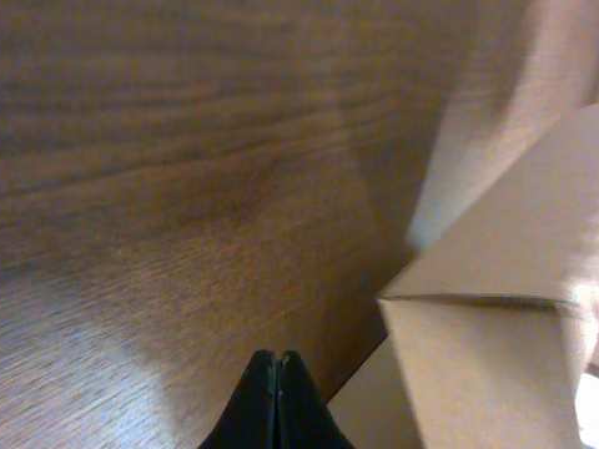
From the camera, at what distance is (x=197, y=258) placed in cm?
11.3

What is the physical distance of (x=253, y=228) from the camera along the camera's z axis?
128 mm

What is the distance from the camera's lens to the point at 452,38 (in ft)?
0.658

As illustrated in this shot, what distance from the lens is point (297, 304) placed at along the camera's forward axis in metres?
0.162

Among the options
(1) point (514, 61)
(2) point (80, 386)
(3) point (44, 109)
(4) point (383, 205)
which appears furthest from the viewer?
(1) point (514, 61)

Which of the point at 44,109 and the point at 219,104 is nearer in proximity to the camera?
the point at 44,109

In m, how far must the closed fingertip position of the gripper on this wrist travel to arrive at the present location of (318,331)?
0.091

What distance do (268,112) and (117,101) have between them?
46mm

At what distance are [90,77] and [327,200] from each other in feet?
0.317

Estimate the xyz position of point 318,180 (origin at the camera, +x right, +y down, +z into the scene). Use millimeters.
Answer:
(7, -16, 148)

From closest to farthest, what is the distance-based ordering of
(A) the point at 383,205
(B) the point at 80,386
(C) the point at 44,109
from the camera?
(C) the point at 44,109 → (B) the point at 80,386 → (A) the point at 383,205

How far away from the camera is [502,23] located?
9.86 inches

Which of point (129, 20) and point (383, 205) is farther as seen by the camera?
point (383, 205)

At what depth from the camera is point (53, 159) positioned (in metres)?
0.076

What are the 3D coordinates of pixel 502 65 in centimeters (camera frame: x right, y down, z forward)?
(13.5, -10.7, 27.6)

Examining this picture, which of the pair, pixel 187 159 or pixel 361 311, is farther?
pixel 361 311

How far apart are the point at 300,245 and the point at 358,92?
60 mm

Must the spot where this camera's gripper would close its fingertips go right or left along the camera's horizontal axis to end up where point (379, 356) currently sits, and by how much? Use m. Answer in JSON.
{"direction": "right", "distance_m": 0.053}

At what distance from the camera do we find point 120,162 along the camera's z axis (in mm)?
87

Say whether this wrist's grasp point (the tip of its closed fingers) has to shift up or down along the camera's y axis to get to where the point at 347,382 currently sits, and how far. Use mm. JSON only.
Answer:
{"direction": "down", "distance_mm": 55}

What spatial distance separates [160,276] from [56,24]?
61 millimetres

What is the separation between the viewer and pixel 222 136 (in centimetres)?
10.7

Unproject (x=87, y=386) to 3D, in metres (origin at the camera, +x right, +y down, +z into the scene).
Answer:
(-0.052, 0.040, 0.097)

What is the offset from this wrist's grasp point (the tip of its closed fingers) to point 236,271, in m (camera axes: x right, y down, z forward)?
(-0.015, -0.019, 0.033)

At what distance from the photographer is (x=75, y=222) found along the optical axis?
83 millimetres

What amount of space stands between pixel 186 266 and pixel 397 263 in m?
0.151
